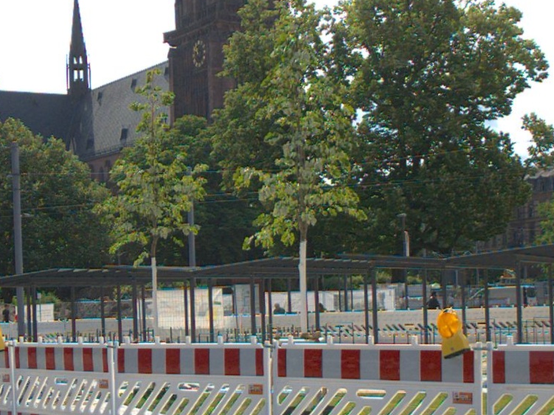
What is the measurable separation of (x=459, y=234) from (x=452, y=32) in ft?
37.5

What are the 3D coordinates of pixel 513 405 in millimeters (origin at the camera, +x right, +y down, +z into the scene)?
(3777, 3040, 19569)

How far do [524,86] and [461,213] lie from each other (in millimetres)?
7646

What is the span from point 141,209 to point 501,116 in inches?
2002

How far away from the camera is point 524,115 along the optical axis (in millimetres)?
71652

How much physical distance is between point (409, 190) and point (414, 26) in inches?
351

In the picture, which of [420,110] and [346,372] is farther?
[420,110]

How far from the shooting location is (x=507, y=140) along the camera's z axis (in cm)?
7318

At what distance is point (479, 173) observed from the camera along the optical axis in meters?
70.0

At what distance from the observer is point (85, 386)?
23.9 meters

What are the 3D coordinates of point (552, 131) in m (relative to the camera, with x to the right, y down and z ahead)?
(15.85, -4.14, 72.13)

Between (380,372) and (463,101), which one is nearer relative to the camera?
(380,372)

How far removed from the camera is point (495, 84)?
233ft

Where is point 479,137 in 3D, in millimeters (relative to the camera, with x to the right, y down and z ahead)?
(11866, -3882, 72975)

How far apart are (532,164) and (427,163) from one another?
266 inches

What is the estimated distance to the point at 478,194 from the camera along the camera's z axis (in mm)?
69568

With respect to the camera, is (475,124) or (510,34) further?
(475,124)

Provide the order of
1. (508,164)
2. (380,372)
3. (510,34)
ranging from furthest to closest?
1. (508,164)
2. (510,34)
3. (380,372)

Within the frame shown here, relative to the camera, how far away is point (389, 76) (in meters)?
72.3

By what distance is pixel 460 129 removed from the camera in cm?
6976

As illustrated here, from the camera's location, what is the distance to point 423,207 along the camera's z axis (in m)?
77.8

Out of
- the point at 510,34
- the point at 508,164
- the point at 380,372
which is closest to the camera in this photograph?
the point at 380,372

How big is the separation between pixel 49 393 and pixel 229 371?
37.8 feet
